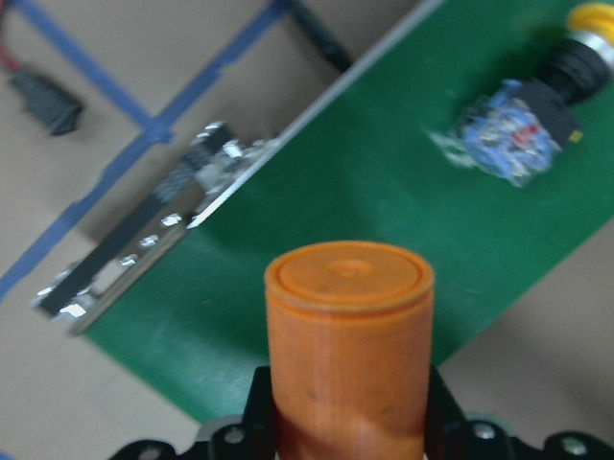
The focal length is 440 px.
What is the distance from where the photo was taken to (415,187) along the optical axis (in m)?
0.21

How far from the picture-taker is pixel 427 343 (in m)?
0.12

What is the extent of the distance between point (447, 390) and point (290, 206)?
4.36 inches

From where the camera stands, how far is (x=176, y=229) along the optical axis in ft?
0.68

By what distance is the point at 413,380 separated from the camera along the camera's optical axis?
120mm

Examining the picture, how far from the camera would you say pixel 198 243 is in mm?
208

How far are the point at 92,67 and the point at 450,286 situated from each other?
0.747ft

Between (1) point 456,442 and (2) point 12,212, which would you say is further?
(2) point 12,212

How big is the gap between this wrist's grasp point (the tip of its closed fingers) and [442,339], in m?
0.10

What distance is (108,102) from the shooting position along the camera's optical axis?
0.25 metres

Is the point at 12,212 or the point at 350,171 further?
the point at 12,212

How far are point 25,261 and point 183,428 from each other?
0.16 meters

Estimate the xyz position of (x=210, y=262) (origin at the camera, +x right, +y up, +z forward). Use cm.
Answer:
(-4.7, -1.4, 21.2)

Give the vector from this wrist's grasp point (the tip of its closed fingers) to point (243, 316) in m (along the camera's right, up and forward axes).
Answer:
(-0.046, 0.015, 0.061)

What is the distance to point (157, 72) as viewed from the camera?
25.1 centimetres

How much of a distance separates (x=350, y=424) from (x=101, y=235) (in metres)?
0.21

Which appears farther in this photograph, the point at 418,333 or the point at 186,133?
the point at 186,133

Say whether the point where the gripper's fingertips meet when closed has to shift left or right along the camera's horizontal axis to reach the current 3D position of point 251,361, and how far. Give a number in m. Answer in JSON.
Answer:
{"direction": "left", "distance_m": 0.042}

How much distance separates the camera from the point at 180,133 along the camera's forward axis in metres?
0.26

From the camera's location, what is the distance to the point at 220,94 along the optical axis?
0.26 meters

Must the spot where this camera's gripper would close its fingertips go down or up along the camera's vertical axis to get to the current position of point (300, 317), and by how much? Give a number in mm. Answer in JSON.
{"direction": "up", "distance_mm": 35}

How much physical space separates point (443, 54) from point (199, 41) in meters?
0.14

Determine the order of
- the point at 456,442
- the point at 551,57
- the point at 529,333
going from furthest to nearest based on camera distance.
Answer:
1. the point at 529,333
2. the point at 551,57
3. the point at 456,442

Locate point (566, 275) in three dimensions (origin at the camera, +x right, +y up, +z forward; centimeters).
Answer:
(18.7, -3.2, 32.3)

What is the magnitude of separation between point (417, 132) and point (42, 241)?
227 millimetres

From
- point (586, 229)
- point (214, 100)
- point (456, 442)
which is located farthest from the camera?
point (214, 100)

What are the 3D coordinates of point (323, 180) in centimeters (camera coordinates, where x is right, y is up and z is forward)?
(0.7, 2.4, 20.8)
